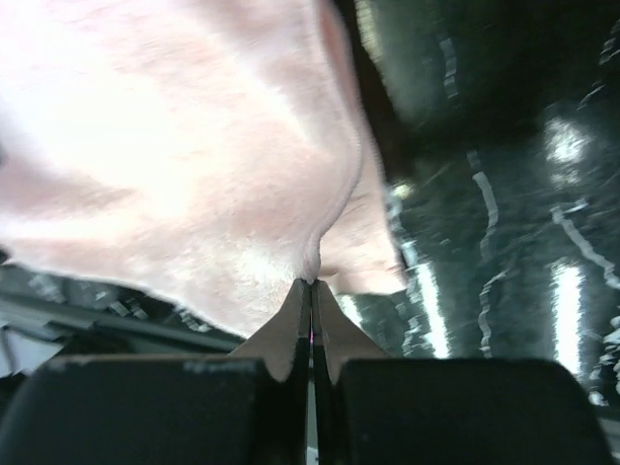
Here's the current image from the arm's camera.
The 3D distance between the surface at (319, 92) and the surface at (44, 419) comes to 146mm.
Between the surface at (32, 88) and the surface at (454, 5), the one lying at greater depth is the surface at (32, 88).
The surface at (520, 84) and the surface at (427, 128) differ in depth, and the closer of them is the surface at (520, 84).
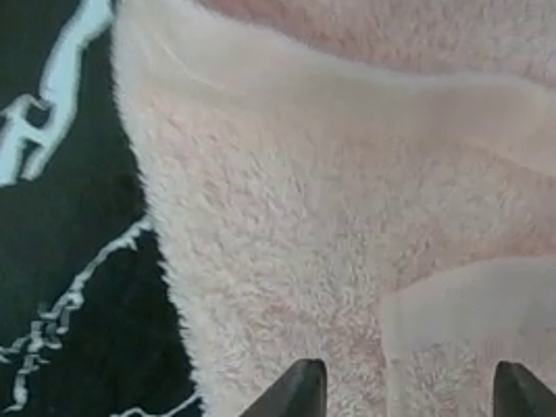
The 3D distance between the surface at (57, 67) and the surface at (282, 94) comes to 57mm.
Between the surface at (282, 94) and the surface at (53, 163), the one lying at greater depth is the surface at (53, 163).
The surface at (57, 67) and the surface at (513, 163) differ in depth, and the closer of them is the surface at (513, 163).
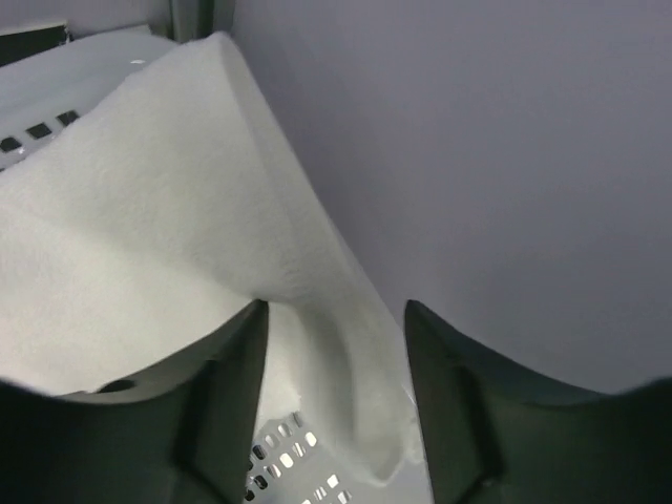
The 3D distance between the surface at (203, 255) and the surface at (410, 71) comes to 102mm.
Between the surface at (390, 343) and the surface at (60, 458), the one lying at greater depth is the surface at (390, 343).
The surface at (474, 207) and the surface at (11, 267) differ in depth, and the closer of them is the surface at (474, 207).
